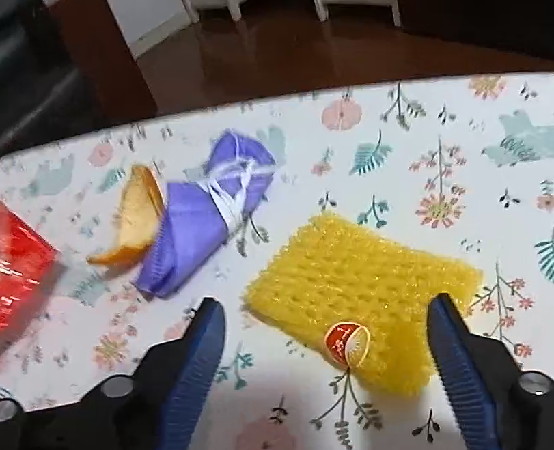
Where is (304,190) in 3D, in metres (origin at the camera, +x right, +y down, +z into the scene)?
(0.014, -0.017, 0.213)

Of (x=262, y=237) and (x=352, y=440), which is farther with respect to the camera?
(x=262, y=237)

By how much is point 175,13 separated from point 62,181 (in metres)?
2.03

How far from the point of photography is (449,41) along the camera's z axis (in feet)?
3.76

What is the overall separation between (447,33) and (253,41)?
0.79m

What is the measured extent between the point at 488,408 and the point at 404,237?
114mm

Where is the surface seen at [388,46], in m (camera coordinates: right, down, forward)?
(0.353, -0.581, 1.244)

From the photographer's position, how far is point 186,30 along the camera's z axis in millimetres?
1985

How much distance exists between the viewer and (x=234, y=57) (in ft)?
5.07

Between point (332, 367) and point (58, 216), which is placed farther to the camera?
point (58, 216)

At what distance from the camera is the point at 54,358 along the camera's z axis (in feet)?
0.64

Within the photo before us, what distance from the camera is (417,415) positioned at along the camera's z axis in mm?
127

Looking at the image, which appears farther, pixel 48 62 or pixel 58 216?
pixel 48 62

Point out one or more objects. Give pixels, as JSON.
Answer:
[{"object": "yellow foam net", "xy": [361, 282]}]

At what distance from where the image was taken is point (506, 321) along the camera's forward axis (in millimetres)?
135

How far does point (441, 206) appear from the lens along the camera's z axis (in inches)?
7.04

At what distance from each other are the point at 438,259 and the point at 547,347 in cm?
5.4

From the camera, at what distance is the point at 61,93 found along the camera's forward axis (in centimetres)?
106.3
